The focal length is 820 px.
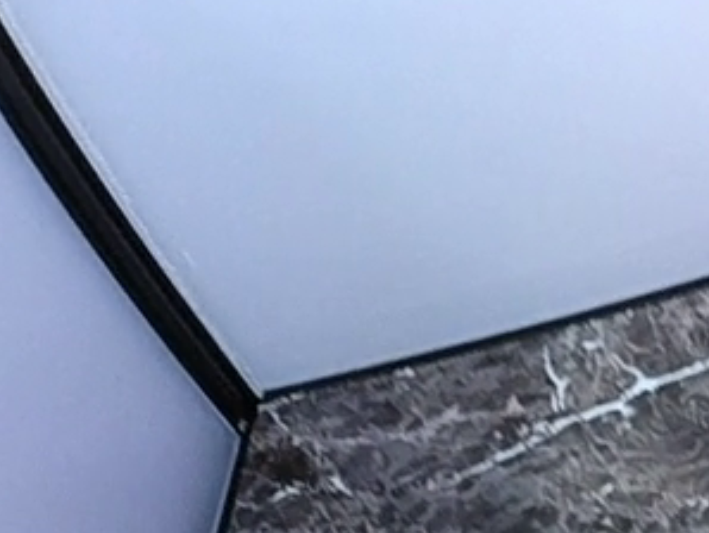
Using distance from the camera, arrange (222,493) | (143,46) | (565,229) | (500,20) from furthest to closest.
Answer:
(222,493) > (565,229) > (143,46) > (500,20)

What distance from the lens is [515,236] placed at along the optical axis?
0.663 meters

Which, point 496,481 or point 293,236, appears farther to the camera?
point 293,236

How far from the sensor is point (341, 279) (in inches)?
28.19

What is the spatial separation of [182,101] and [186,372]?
278 millimetres

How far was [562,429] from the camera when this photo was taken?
23.15 inches

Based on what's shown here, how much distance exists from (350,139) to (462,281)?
0.541ft

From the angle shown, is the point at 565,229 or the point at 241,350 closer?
the point at 565,229

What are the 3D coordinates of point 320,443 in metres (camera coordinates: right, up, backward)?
(-0.031, -0.153, -0.696)

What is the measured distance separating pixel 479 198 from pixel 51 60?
14.37 inches

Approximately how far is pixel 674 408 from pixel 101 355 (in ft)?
1.503

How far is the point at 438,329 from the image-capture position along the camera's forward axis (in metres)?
0.736

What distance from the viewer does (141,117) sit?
2.098ft

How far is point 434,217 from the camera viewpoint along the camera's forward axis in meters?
0.661

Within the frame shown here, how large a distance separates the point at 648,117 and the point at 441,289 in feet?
0.768

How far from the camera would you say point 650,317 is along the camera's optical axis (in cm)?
62.9

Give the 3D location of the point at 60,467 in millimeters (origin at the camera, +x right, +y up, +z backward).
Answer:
(-224, -153, -583)

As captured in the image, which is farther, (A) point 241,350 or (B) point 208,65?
(A) point 241,350

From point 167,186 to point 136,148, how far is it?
0.043 m

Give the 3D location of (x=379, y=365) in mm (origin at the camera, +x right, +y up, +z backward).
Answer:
(23, -93, -769)

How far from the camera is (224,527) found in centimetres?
72.5

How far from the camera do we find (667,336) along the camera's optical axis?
605mm

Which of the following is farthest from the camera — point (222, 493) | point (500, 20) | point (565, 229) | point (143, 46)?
point (222, 493)
